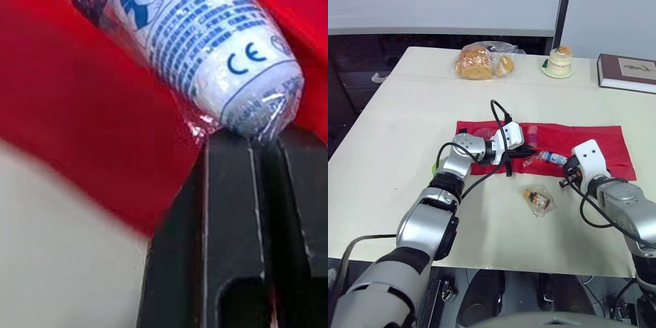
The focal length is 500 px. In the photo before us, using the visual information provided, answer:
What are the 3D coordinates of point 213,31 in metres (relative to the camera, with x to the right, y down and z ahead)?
(0.009, -0.023, 0.084)

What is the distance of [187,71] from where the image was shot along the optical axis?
0.285 ft

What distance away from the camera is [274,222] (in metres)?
0.071

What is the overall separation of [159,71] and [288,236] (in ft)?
0.140

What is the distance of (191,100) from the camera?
0.090 metres

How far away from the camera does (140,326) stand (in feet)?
0.191

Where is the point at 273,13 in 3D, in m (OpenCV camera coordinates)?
(0.021, -0.029, 0.091)

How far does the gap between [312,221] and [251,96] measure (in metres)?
0.026

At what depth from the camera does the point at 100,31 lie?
10.5 centimetres

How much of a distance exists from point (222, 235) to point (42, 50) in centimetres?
6.8

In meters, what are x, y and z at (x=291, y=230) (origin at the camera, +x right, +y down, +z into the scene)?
(0.017, 0.009, 0.065)

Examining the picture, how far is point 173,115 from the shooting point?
101 millimetres

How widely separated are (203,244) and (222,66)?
0.034 meters

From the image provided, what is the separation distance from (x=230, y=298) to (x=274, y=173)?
0.023 meters

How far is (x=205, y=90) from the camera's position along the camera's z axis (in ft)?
0.278

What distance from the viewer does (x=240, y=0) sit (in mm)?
86

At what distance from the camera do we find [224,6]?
85 millimetres
